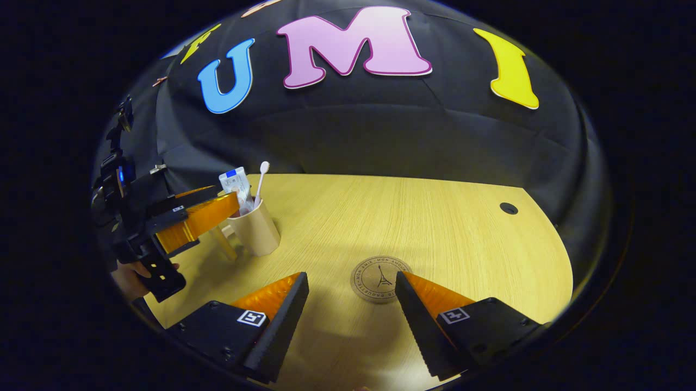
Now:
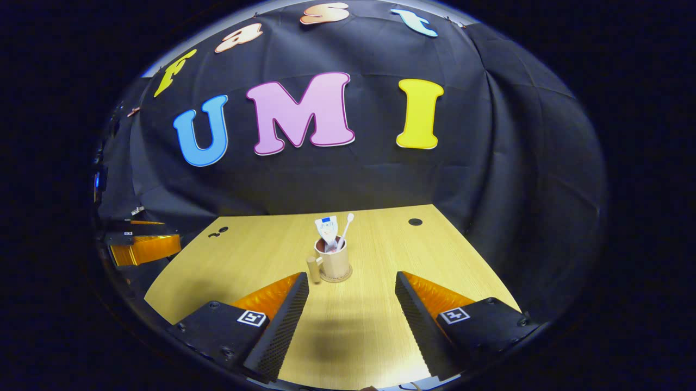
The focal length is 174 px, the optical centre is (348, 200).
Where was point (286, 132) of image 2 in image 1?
[328, 58]
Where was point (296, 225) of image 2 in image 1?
[336, 188]
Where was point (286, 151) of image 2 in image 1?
[328, 81]
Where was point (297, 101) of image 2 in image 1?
[342, 28]
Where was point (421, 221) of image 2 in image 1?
[515, 209]
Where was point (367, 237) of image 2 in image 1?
[443, 221]
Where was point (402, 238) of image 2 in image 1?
[493, 231]
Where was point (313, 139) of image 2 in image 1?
[368, 65]
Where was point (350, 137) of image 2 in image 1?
[426, 67]
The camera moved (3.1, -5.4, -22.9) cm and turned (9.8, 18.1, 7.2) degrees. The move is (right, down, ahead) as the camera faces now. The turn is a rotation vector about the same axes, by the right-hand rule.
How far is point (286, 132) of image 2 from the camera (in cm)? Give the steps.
Same point in image 1: (328, 58)
Lens distortion: too large to triangulate
Estimated depth ≈ 53.1 cm
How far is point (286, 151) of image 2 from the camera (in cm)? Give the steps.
Same point in image 1: (328, 81)
Lens distortion: too large to triangulate
Estimated depth ≈ 57.4 cm
